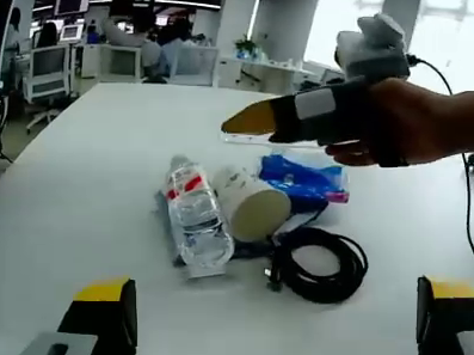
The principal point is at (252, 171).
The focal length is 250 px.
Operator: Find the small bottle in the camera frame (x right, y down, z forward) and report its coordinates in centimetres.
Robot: -6.4, 6.3, 23.9
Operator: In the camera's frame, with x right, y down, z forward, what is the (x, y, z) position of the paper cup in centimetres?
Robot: -1.2, 3.3, 25.7
